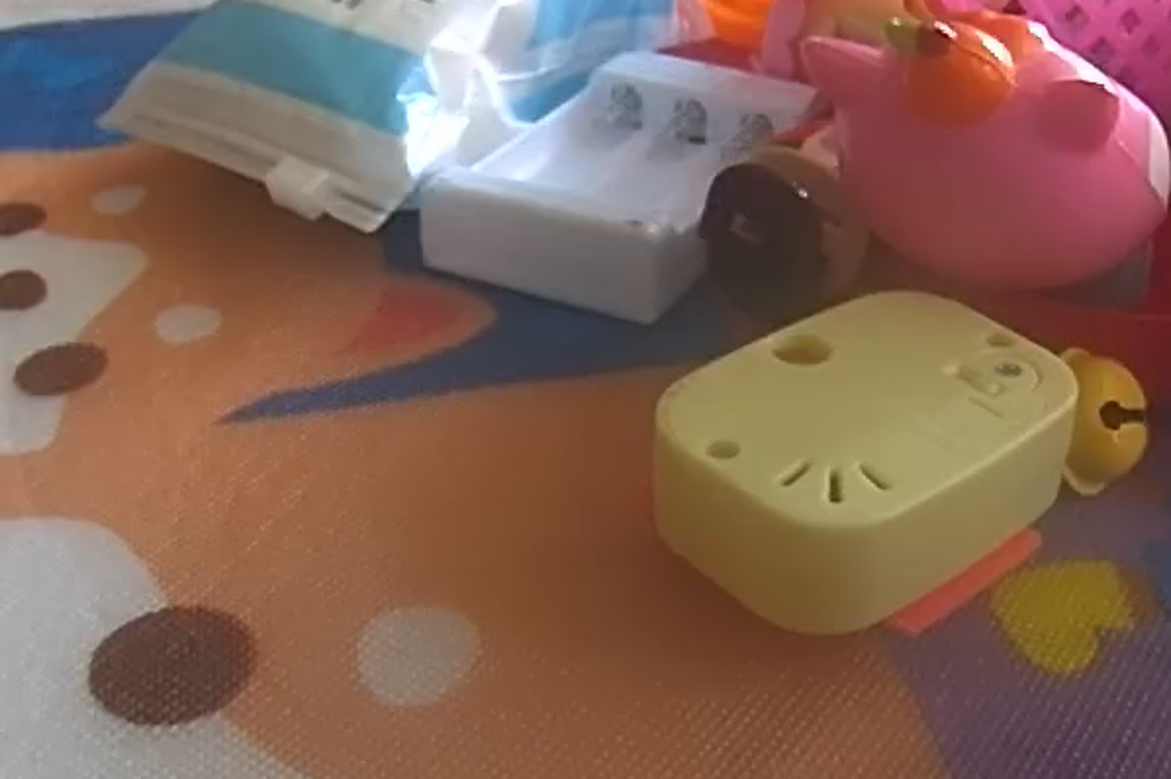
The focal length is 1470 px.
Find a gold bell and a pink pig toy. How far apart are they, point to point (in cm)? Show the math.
Gold bell: at (1111, 408), depth ≈ 20.6 cm
Pink pig toy: at (1003, 143), depth ≈ 19.0 cm
Gap across the image ≈ 4.0 cm
Depth gap = 20.6 - 19.0 = 1.6 cm
Distance = √(gap across the image² + depth gap²) = √(4.0² + 1.6²) = 4.3 cm
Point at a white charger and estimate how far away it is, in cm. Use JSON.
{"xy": [611, 183], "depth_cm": 26.6}
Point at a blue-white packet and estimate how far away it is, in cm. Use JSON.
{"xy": [396, 36], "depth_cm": 25.5}
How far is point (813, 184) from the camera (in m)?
0.23
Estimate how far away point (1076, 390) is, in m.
0.19
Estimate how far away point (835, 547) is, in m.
0.17
